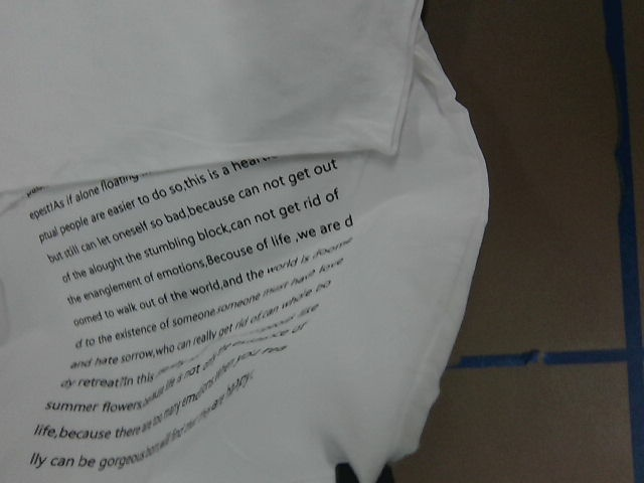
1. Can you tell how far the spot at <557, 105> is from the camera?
30.0 centimetres.
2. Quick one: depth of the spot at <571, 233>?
31.7 centimetres.
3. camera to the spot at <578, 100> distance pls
29.6 centimetres.
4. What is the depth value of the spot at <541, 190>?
31.5 centimetres.
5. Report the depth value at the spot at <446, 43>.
30.9 centimetres.
